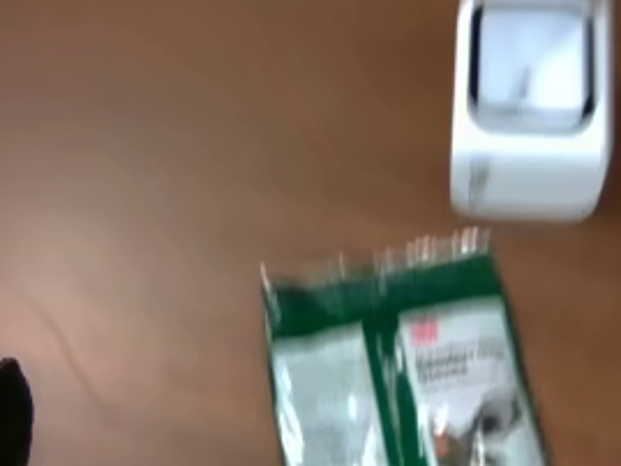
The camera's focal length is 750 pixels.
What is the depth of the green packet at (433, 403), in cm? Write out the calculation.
Physical span ≈ 13.1 cm
Endpoints: (278, 431), (524, 387)
Span in the image = √((524 - 278)² + (431 - 387)²) = 250 px
Distance from the camera = focal length × physical span / span in the image = 750 × 13.1 / 250 = 39.3 cm
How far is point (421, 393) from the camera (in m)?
0.39
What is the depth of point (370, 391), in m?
0.40
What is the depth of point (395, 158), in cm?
49.1
